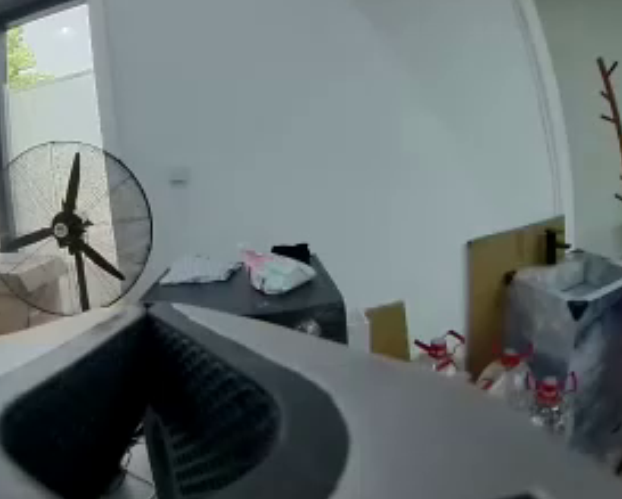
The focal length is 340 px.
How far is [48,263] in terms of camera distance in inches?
66.88

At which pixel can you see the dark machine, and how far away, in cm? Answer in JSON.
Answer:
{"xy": [249, 301], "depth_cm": 123.0}

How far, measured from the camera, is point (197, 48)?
174.1 cm

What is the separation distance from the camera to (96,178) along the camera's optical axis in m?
1.56

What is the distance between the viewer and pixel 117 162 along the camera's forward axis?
5.097ft

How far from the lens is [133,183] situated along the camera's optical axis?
162.8 centimetres

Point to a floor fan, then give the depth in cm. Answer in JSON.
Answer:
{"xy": [76, 222], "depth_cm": 155.6}

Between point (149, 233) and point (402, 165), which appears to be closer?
point (149, 233)

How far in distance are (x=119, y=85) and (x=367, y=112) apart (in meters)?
1.53

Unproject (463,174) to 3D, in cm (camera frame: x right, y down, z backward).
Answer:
(93.2, -40.0, -218.8)

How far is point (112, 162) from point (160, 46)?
0.82 m

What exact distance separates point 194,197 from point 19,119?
1811 millimetres

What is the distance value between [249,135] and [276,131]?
0.16 metres

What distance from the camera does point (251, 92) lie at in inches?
73.46

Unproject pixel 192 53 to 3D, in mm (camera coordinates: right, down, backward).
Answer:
(-627, -1150, -1746)

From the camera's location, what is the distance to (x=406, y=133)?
81.50 inches

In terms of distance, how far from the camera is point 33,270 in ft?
5.36

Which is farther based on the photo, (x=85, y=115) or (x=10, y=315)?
(x=85, y=115)
